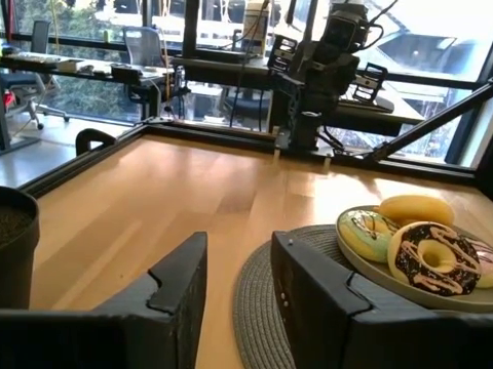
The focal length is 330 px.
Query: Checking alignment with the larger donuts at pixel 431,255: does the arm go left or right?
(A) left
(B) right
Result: B
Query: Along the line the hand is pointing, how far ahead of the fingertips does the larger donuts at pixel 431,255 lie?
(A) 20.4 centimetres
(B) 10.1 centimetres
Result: A
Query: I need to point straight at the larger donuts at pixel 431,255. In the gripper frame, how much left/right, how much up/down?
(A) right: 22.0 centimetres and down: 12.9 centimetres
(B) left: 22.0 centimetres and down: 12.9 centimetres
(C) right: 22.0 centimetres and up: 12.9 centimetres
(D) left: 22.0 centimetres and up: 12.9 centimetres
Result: A
